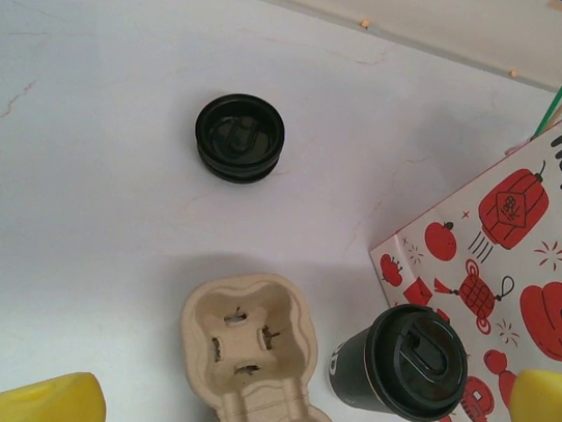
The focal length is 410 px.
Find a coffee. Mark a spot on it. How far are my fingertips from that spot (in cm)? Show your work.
Where the fingertips would meet: at (305, 392), depth ≈ 9.4 cm
Coffee: at (402, 361), depth ≈ 29.5 cm
Forward = object depth - fingertip depth = 29.5 - 9.4 = 20.1 cm
Right of the fingertips ≈ 7.4 cm
Down from the fingertips ≈ 5.2 cm
Total distance = √(forward² + right² + down²) = √(20.1² + 7.4² + 5.2²) = 22.0 cm
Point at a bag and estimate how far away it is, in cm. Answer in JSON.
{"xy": [515, 253], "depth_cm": 29.7}
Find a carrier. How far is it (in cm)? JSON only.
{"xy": [251, 366], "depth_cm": 35.9}
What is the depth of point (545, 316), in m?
0.284
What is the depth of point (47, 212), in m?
0.358
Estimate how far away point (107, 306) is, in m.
0.348
